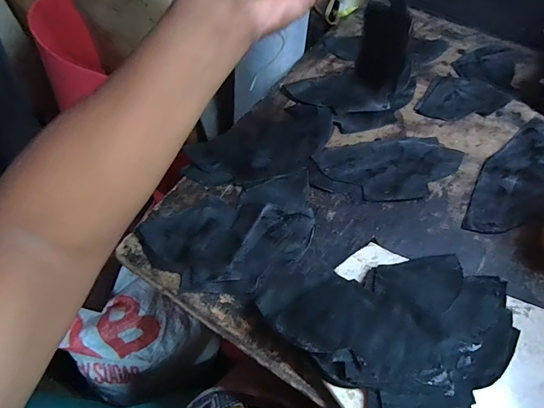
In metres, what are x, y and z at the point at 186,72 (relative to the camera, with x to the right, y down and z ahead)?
(-0.056, -0.088, 0.247)

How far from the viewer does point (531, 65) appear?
20.25 inches

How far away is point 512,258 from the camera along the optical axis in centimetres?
36.5

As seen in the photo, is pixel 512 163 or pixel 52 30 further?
pixel 52 30

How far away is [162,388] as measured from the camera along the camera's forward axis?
81.3cm

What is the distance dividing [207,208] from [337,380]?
0.24 meters

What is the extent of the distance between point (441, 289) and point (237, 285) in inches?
8.20

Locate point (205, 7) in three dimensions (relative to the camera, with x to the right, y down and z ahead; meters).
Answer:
(-0.042, -0.127, 0.238)

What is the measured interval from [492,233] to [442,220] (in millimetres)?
58

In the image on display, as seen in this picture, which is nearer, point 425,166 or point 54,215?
point 54,215

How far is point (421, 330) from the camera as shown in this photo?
29.0cm

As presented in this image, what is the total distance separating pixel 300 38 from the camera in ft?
1.84

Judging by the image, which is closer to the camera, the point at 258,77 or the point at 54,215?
the point at 54,215

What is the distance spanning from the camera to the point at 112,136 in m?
0.24

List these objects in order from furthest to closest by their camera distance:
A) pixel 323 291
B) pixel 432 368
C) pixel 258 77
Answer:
pixel 258 77 > pixel 323 291 > pixel 432 368

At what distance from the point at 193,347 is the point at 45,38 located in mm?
644

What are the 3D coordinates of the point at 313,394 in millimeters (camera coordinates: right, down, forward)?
(41, 181, 321)

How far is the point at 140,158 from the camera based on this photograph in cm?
25.7

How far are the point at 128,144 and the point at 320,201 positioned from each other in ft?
0.79

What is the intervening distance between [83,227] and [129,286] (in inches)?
19.52

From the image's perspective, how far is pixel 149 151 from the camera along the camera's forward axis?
258 mm

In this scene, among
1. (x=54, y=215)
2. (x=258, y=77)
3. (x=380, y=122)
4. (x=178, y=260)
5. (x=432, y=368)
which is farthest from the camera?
(x=258, y=77)

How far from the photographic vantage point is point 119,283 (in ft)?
2.30
